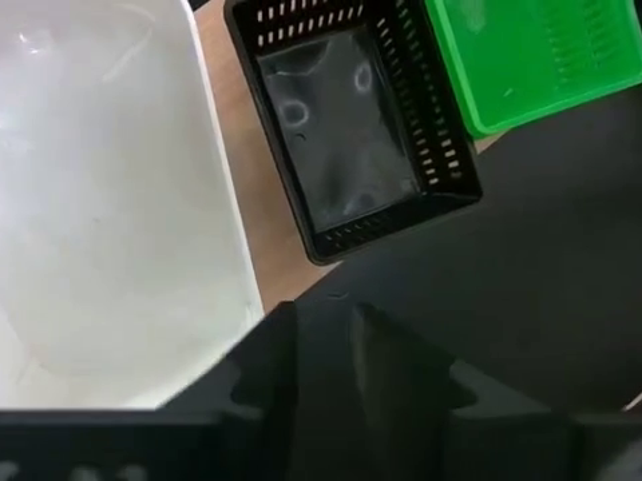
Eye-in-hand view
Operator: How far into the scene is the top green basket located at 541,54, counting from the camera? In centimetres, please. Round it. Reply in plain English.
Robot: It's roughly 28 centimeters from the lens.
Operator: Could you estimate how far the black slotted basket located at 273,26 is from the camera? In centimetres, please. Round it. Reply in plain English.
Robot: Depth: 28 centimeters.
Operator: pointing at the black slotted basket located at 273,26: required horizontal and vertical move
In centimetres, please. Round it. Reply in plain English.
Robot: Move 2 centimeters left and 9 centimeters up to align with the black slotted basket located at 273,26.
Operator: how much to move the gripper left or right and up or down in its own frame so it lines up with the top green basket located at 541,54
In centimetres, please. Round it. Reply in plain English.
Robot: The alignment correction needed for the top green basket located at 541,54 in the end effector's frame is 16 centimeters right and 8 centimeters up.
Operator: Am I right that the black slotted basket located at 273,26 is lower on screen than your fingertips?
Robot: No.
